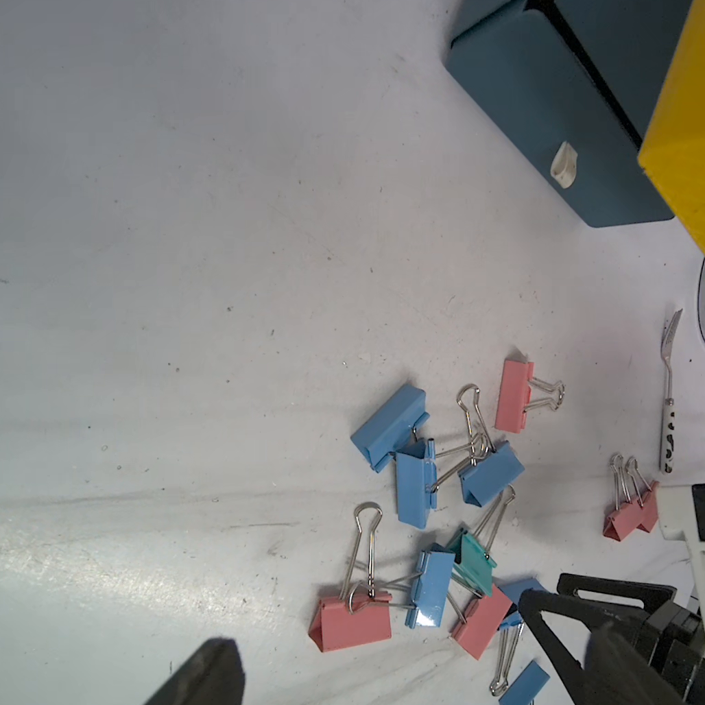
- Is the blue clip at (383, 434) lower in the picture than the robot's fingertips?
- no
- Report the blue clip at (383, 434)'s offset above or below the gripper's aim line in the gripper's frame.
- 5.9 cm down
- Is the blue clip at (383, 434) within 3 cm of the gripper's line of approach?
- no
